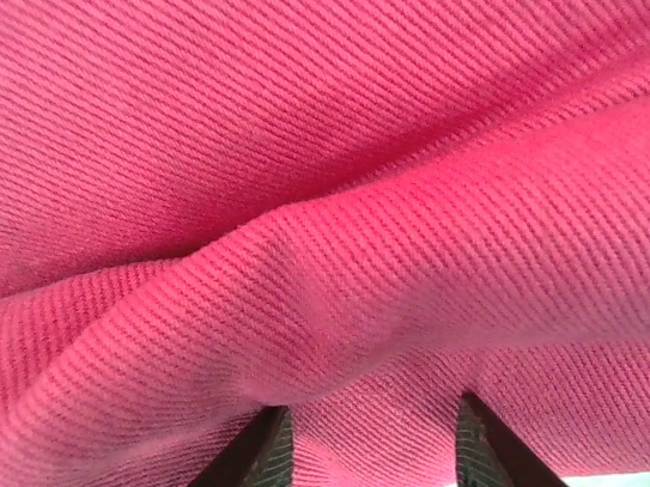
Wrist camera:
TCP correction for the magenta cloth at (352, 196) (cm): 0.4 left and 4.6 up
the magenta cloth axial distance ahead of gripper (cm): 0.6
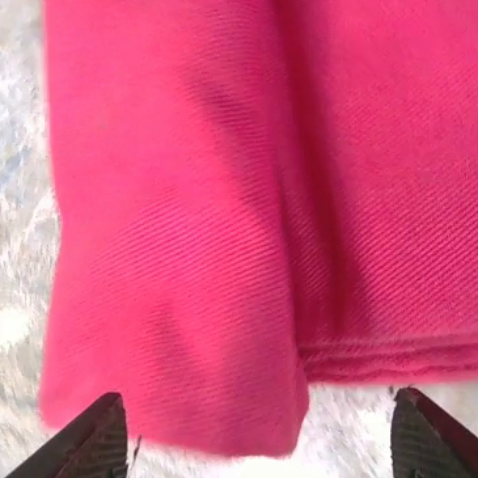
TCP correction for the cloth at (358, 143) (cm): 2.8 right and 3.3 up
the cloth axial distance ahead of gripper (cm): 6.6
